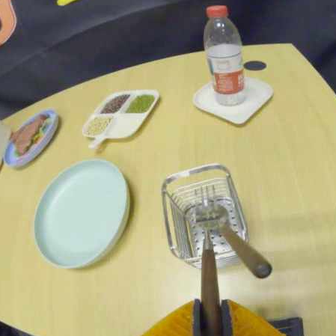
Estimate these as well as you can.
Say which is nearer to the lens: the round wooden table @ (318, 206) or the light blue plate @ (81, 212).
The round wooden table
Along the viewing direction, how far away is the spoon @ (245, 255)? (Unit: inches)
5.7 inches
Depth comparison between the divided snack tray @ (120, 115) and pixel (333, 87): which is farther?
Pixel (333, 87)
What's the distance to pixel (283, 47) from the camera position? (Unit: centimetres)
56.2 centimetres
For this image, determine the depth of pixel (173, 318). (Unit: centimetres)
10.2 centimetres
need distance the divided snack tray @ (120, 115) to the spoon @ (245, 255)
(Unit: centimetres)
44.7 centimetres
